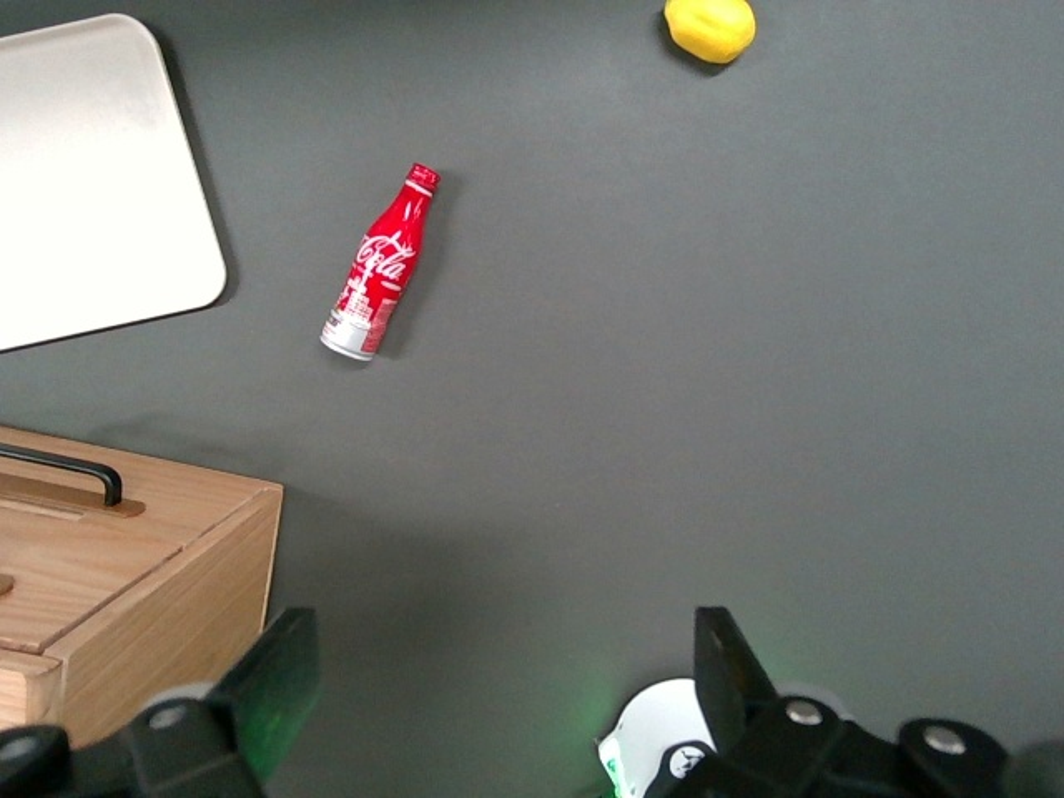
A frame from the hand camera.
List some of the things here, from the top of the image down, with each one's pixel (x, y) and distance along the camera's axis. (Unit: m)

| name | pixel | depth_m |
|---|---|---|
| white tray | [105, 221] | 0.617 |
| red coca-cola bottle | [388, 255] | 0.572 |
| wooden box | [103, 610] | 0.414 |

